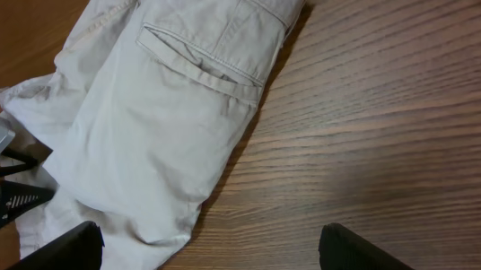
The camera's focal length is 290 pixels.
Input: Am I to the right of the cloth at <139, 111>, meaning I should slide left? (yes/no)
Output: yes
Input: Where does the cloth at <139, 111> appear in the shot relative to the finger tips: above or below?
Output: Above.
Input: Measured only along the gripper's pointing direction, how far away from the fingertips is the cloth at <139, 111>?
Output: Approximately 18.1 cm.
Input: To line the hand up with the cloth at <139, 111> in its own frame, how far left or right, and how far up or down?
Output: Left: 6.7 cm and down: 2.4 cm.
